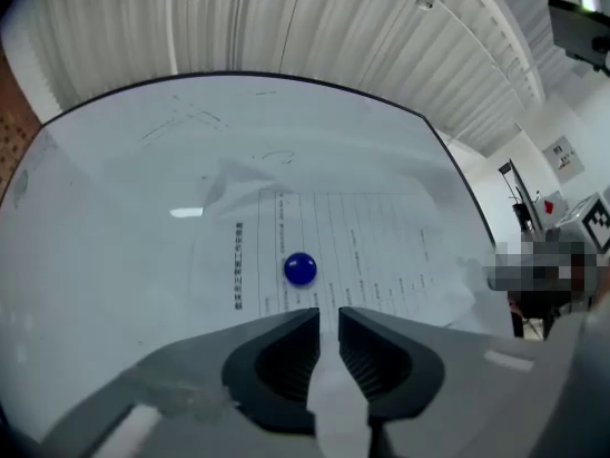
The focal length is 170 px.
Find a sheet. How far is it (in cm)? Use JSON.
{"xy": [341, 245], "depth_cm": 17.9}
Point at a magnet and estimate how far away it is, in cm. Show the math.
Position in the image: (299, 269)
Edge pixels: (300, 252), (300, 288)
Size in the image = 288 - 252 = 36 px
Actual size ≈ 3.3 cm
Distance = focal length * actual size / size in the image = 170 * 3.3 / 36 = 15.6 cm
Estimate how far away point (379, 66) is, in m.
1.15
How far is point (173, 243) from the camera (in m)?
0.13
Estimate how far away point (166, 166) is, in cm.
15.9
